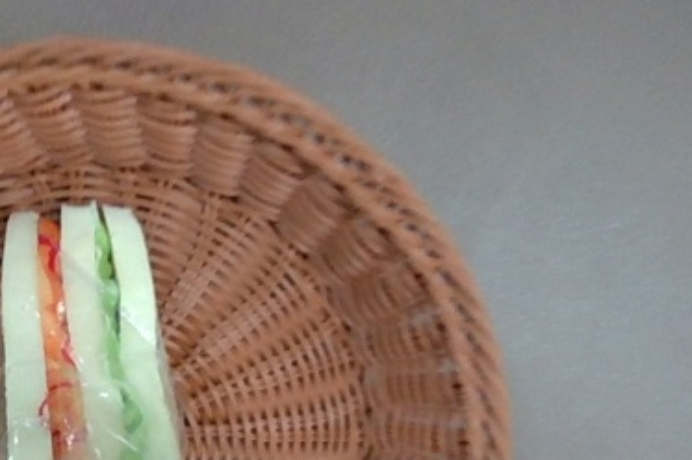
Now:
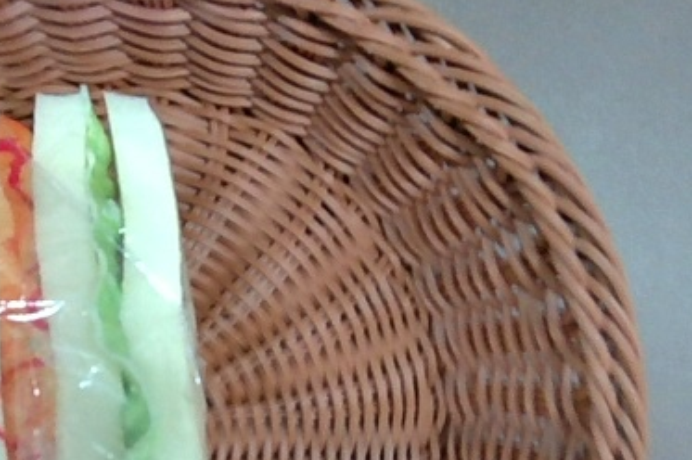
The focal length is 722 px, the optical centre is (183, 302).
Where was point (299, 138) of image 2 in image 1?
[271, 222]
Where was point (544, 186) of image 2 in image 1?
[444, 282]
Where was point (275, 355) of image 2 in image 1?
[239, 388]
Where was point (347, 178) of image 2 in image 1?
[306, 256]
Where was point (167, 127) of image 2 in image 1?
[169, 206]
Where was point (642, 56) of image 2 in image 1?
[538, 182]
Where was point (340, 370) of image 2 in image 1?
[289, 404]
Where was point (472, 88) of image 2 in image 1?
[396, 207]
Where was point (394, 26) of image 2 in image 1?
[344, 158]
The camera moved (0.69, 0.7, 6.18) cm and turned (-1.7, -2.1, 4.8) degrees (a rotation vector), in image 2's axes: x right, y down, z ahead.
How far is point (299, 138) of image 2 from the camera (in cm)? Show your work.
Same point in image 1: (271, 222)
Lens distortion: small
With the camera's turn undone = (271, 222) rotated by (1.7, 2.1, -4.8) degrees = (290, 192)
Disparity in y = 192 - 138 = 54 px
Pixels from centre = 192 - 302 = -110 px
Depth = (focal length * move down - pixels from centre * move ahead) / disparity = (722 * 0.7 - (-110) * 6.18) / 54 = (505.4 - (-679.8)) / 54 = 1185.2 / 54 = 21.9 cm
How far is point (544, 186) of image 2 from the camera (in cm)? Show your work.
Same point in image 1: (444, 282)
Lens distortion: small
With the camera's turn undone = (444, 282) rotated by (1.7, 2.1, -4.8) degrees = (471, 237)
Disparity in x = 471 - 544 = -73 px
Pixels from centre = 471 - 183 = 288 px
Depth = (focal length * move right - pixels from centre * move ahead) / disparity = (722 * 0.69 - 288 * 6.18) / (-73) = (498.18 - 1779.84) / (-73) = -1281.66 / (-73) = 17.6 cm
